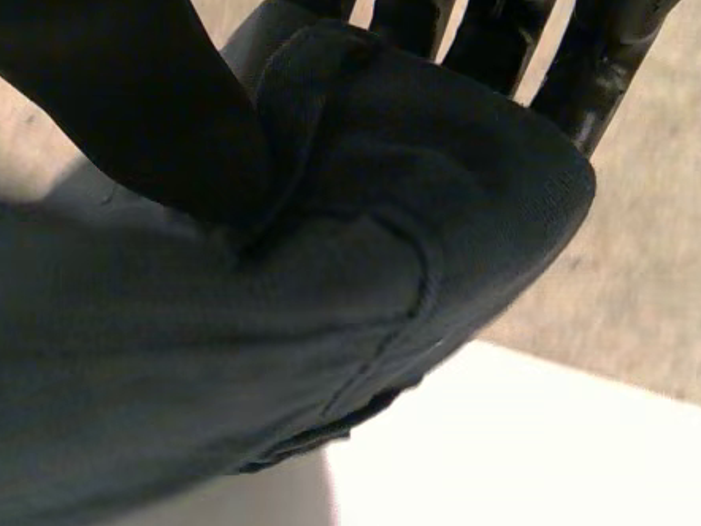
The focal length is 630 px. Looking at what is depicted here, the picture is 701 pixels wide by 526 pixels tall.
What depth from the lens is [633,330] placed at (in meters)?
0.622

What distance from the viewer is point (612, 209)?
0.597 meters

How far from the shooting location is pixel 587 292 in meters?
0.623

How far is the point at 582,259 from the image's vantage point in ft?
2.018

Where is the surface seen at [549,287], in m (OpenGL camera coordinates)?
(0.198, -0.024, -0.628)

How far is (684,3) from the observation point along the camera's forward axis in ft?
1.765

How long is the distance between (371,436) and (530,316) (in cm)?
27.9

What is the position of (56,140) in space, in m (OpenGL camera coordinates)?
(-0.342, 0.143, -0.710)

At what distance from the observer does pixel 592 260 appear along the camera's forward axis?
614mm

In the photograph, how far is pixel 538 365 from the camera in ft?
2.061

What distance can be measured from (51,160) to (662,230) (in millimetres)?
663

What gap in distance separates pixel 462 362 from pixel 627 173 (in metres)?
0.234

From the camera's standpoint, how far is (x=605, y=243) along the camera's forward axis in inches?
23.88

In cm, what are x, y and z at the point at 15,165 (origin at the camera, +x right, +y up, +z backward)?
(-40.2, 11.7, -73.2)

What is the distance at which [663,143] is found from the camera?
0.573 meters
